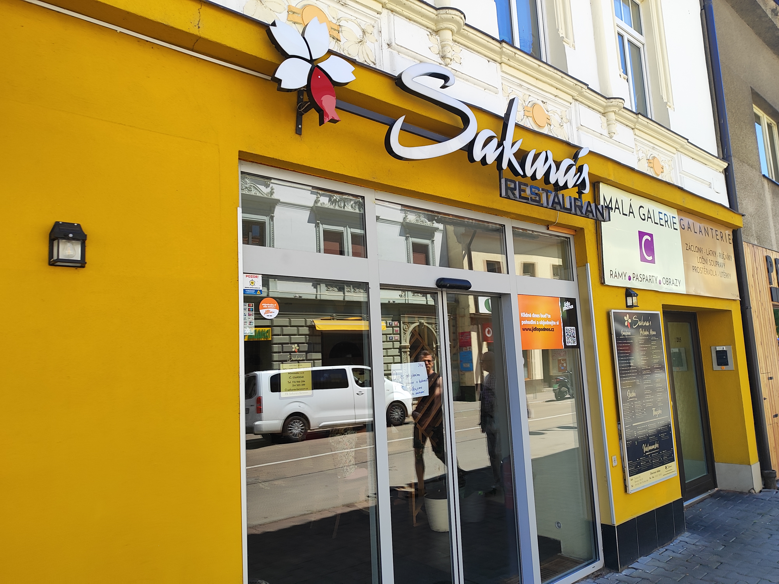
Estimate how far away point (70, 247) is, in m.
1.956
